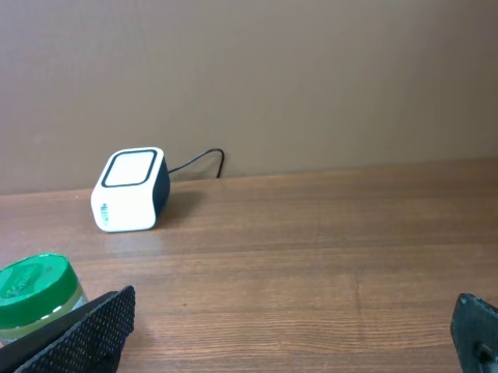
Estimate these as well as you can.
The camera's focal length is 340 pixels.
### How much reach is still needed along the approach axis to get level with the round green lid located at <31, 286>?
About 0.134 meters

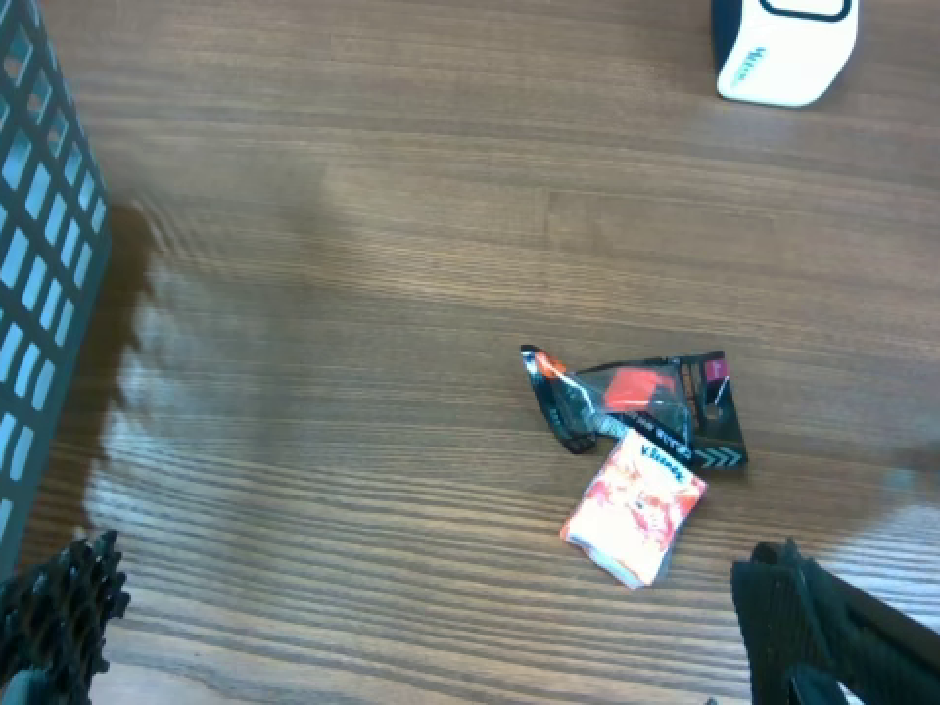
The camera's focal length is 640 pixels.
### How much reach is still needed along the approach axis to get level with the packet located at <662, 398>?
About 0.262 meters

